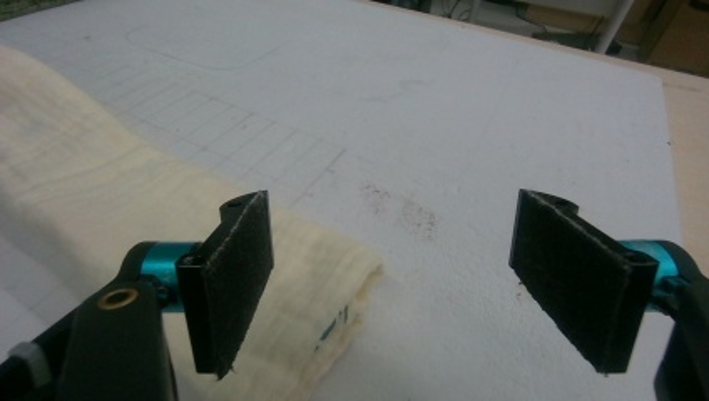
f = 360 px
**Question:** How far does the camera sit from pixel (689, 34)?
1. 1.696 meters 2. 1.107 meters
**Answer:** 1

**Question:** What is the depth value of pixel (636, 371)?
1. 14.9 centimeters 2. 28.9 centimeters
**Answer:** 1

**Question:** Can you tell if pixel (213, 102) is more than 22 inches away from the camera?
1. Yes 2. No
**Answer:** 2

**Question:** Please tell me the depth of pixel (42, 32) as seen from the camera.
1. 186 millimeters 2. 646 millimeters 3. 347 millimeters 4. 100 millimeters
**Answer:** 3

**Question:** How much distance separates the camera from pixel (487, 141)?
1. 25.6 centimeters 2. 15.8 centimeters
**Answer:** 1

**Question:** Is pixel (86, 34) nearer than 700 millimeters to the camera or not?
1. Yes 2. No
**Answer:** 1

